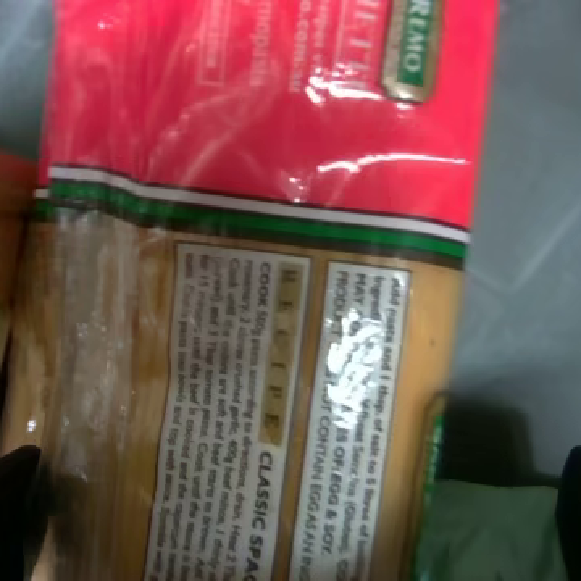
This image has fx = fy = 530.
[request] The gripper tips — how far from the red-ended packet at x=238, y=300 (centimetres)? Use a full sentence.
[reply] The separation between the fingertips and the red-ended packet at x=238, y=300 measures 4.1 cm.
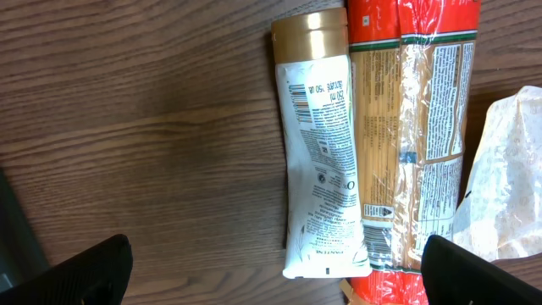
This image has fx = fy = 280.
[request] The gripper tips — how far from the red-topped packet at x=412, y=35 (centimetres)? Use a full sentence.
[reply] The separation between the fingertips and the red-topped packet at x=412, y=35 measures 15.1 cm.
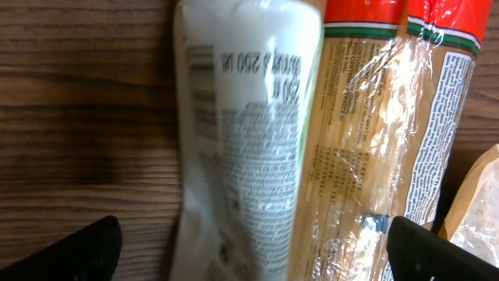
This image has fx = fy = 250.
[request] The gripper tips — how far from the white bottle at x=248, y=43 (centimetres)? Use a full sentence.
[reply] The separation between the fingertips and the white bottle at x=248, y=43 measures 6.6 cm.
